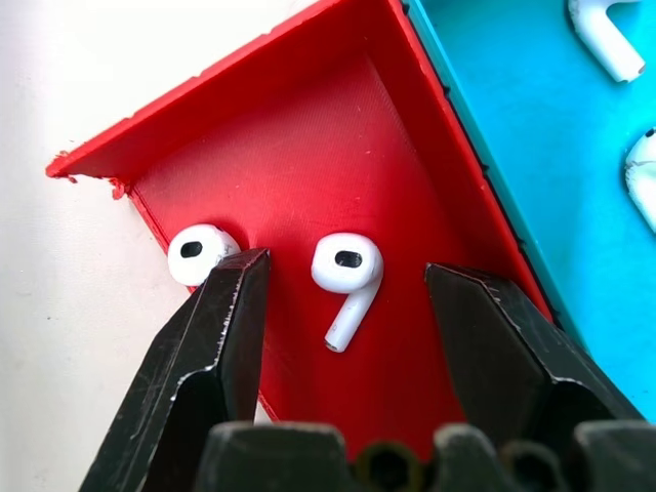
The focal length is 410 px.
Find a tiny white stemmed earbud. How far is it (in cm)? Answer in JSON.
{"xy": [346, 261], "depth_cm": 9.6}
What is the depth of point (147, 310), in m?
0.107
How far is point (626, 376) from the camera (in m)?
0.109
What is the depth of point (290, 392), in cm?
10.6
